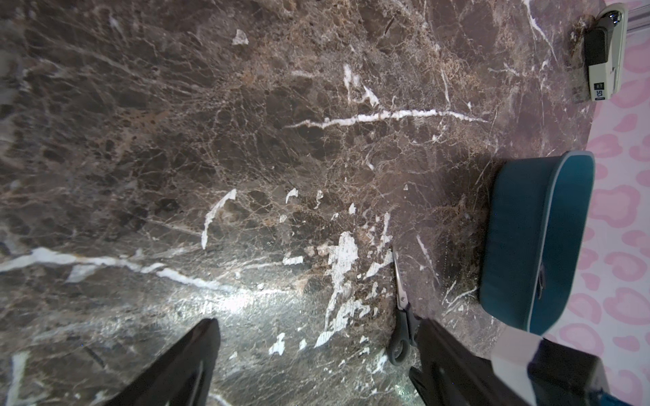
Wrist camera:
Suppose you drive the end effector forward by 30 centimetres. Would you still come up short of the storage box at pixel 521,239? No.
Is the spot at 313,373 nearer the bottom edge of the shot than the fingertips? Yes.
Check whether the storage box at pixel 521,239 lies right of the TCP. Yes.
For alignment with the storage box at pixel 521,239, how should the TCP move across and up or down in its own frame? Right 25.8 centimetres and down 8.1 centimetres.
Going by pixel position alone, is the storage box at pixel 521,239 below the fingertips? No.
